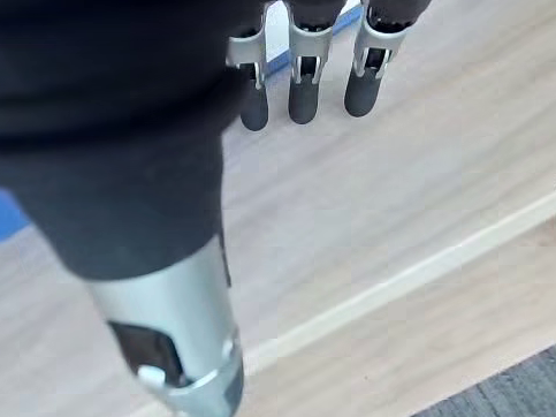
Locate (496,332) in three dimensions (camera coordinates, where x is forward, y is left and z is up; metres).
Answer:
(0.420, -0.257, -0.146)

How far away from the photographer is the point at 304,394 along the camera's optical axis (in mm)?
453

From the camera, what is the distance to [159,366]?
2.58 inches

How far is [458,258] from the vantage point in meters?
0.105

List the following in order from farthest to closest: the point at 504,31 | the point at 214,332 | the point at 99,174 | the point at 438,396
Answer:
the point at 438,396 > the point at 504,31 > the point at 214,332 > the point at 99,174

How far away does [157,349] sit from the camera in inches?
2.49

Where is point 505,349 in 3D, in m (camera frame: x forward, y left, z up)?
(0.411, -0.261, -0.162)

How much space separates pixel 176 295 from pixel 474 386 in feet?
1.691

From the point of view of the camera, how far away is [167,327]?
62mm

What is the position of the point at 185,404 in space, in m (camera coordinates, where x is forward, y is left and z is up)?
(0.071, 0.019, -0.040)

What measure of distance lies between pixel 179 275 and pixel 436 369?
1.486 feet

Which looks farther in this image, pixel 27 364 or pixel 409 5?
pixel 27 364

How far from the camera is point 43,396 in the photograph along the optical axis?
0.125 metres

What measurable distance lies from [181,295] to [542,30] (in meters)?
0.151

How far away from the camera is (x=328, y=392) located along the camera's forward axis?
44.5 centimetres

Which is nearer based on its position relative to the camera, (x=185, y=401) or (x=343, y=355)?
(x=185, y=401)

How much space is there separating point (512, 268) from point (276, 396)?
1.117 feet

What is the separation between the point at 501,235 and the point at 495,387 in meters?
0.449

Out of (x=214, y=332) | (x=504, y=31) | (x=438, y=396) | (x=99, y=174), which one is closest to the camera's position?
(x=99, y=174)

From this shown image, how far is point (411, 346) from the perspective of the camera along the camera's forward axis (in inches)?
17.36

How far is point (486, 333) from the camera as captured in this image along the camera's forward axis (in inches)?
16.65

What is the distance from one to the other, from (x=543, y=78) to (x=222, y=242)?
4.73 inches

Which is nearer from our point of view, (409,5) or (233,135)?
(409,5)
